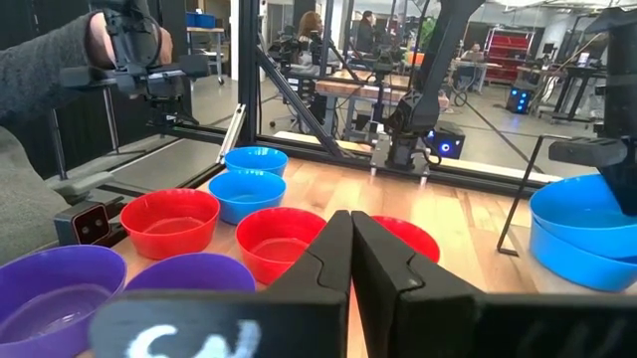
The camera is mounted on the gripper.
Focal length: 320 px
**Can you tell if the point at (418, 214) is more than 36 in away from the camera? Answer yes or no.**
No

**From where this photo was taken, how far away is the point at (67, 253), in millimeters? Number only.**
296

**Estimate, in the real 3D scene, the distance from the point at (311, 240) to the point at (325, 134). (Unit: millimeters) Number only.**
298

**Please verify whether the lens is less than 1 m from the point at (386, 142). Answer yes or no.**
Yes

